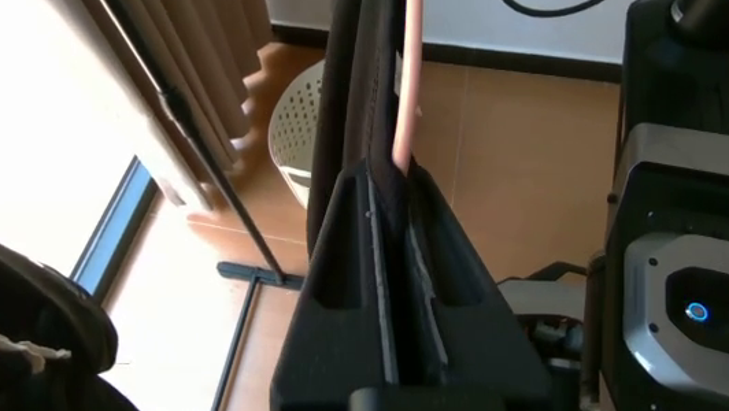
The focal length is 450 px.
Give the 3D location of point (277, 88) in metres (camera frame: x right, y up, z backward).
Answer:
(-0.349, 0.468, -1.743)

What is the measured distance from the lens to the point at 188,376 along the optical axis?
4.064 feet

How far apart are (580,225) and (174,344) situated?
1.284 meters

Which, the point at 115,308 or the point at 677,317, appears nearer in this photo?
the point at 677,317

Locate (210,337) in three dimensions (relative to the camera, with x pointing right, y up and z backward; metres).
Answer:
(-0.453, -0.387, -1.288)

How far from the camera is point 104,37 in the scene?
0.853 metres

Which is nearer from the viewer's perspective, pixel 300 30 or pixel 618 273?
pixel 618 273

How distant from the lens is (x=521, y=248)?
1379 mm

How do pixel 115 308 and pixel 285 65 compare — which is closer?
pixel 115 308

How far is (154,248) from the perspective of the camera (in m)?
1.450

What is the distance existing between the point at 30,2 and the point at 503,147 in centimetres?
136.0

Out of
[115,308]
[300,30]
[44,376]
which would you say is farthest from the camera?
[300,30]

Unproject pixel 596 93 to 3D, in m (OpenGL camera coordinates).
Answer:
(0.857, 0.415, -1.647)

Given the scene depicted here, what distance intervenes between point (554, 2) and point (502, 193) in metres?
0.656

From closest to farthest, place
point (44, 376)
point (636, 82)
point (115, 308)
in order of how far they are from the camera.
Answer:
point (44, 376)
point (636, 82)
point (115, 308)

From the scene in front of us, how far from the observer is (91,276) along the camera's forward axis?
1373mm

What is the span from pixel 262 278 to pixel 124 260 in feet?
1.609

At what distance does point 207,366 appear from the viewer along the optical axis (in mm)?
1249

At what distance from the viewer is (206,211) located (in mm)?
1476

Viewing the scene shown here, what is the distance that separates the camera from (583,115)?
1.604 meters

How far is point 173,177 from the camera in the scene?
50.75 inches

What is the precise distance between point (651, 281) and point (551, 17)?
1363mm

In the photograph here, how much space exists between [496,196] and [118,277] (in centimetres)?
126.0
